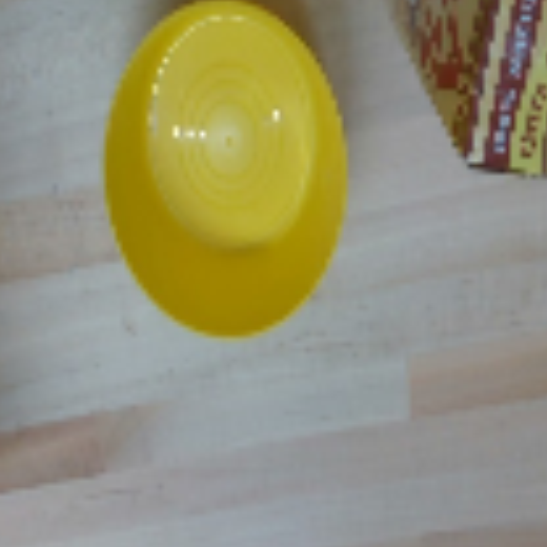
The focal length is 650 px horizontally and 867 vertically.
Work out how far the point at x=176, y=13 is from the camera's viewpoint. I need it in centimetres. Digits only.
29.7
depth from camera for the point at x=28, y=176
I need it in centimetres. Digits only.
35.1
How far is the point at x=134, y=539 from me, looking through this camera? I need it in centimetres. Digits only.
44.2
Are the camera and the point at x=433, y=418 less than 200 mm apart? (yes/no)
No.
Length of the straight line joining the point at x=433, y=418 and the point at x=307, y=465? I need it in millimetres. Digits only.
83
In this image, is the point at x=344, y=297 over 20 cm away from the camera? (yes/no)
Yes.
